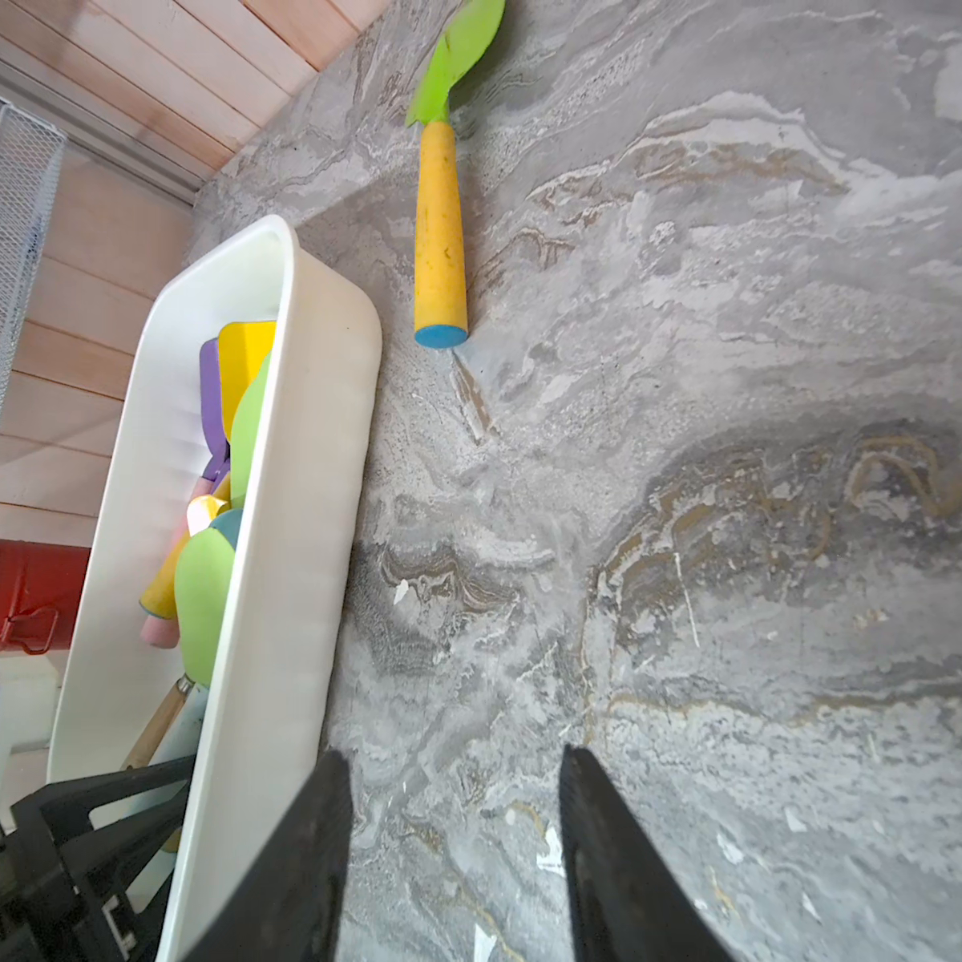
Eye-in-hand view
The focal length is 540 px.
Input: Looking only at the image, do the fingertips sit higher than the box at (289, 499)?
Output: no
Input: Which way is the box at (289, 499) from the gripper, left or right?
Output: left
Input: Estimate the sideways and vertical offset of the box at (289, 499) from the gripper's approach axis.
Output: left 0.079 m and down 0.030 m
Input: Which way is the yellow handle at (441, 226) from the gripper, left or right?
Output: left
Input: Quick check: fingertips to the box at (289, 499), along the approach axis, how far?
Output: 0.149 m
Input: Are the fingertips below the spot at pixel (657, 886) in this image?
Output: no
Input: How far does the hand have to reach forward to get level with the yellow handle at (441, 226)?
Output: 0.208 m
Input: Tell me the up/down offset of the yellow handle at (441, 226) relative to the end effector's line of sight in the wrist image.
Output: up 0.073 m
